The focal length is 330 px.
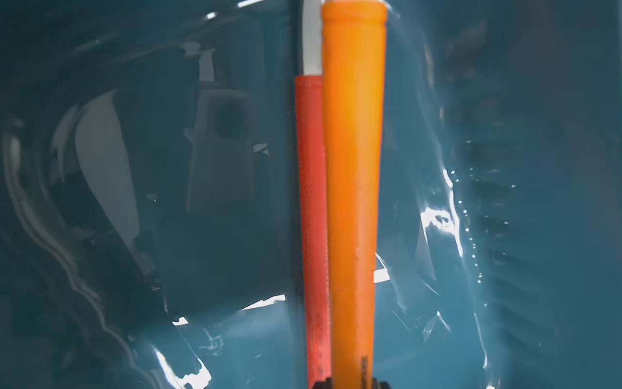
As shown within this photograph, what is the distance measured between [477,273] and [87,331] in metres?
0.149

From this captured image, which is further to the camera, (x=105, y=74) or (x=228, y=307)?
(x=228, y=307)

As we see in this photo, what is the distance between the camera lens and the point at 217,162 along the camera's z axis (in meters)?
0.113

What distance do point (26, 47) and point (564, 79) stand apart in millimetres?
132

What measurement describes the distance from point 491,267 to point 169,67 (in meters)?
0.140

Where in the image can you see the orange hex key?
(354, 206)

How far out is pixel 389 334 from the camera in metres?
0.142

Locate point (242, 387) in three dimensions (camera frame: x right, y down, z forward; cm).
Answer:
(-2.6, 7.2, 13.4)

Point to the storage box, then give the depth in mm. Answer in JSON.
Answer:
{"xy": [558, 106], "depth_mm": 75}

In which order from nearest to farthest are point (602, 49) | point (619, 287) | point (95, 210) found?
1. point (602, 49)
2. point (619, 287)
3. point (95, 210)

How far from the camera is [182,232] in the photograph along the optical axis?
4.56 inches

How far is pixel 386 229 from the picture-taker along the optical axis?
0.425 ft

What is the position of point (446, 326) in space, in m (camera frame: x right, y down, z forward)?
(0.066, 0.060, 0.148)

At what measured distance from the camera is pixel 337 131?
6.6cm

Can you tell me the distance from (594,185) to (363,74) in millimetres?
68

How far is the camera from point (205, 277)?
12.1 cm

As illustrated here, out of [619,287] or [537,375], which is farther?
[537,375]

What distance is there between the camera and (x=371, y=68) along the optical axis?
0.063 meters

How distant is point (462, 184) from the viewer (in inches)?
4.99
